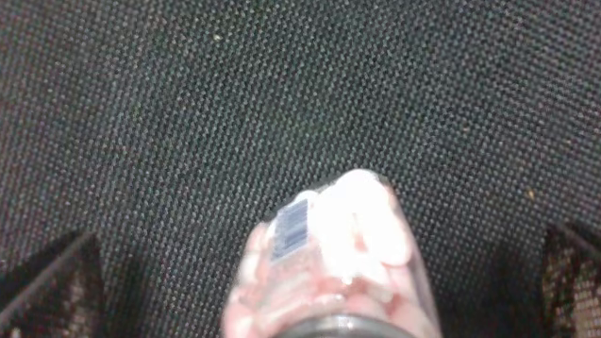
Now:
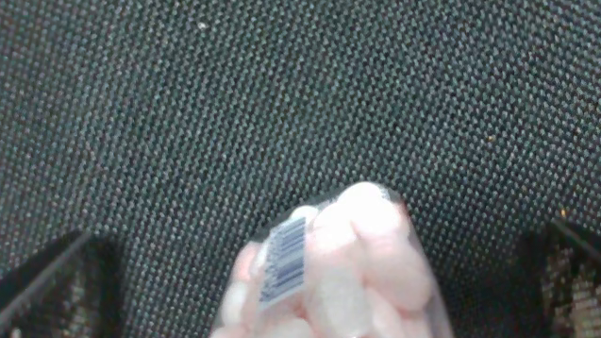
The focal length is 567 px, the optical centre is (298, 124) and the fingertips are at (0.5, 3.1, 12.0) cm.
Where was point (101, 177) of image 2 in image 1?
[131, 169]
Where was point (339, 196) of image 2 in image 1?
[336, 181]
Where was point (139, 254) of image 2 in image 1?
[163, 236]
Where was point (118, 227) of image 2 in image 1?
[145, 212]
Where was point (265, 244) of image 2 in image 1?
[273, 221]
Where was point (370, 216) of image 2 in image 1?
[363, 197]
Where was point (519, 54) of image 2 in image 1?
[487, 57]
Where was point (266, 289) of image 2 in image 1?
[276, 251]
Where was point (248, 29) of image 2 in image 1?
[256, 40]
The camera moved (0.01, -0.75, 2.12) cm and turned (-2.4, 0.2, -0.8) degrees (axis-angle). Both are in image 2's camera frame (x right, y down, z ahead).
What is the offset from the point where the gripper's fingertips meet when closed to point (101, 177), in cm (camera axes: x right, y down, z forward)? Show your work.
Match in image 1: (131, 169)
Lens distortion: small
Corrected for the turn = (131, 169) rotated by (2.4, -0.2, 0.8) degrees = (129, 143)
Shift in y = 143 - 177 = -34 px
Pixels from centre = 143 - 124 = 19 px
Depth = (focal length * move down - pixels from centre * move ahead) / shift = (567 * (-0.75) - 19 * 2.12) / (-34) = (-425.25 - 40.28) / (-34) = -465.53 / (-34) = 13.7 cm
Right of the camera = (x - centre x) * depth / focal length = (101 - 298) * 13.7 / 567 = -4.8 cm
Down from the camera = (y - centre y) * depth / focal length = (177 - 124) * 13.7 / 567 = 1.3 cm
Offset = (right, down, depth) - fingertips = (-4.8, 1.3, 13.7) - (0.5, 3.1, 12.0) = (-5.3, -1.8, 1.7) cm
Would the fingertips close on that exact spot? no
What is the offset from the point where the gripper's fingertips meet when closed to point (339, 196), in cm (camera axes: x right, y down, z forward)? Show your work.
Match in image 1: (336, 181)
Lens distortion: small
Corrected for the turn = (336, 181) rotated by (2.4, -0.2, 0.8) degrees = (333, 158)
Shift in y = 158 - 196 = -38 px
Pixels from centre = 158 - 124 = 34 px
Depth = (focal length * move down - pixels from centre * move ahead) / shift = (567 * (-0.75) - 34 * 2.12) / (-38) = (-425.25 - 72.08) / (-38) = -497.33 / (-38) = 13.1 cm
Right of the camera = (x - centre x) * depth / focal length = (339 - 298) * 13.1 / 567 = 0.9 cm
Down from the camera = (y - centre y) * depth / focal length = (196 - 124) * 13.1 / 567 = 1.7 cm
Offset = (right, down, depth) - fingertips = (0.9, 1.7, 13.1) - (0.5, 3.1, 12.0) = (0.4, -1.4, 1.1) cm
Would the fingertips close on that exact spot? no
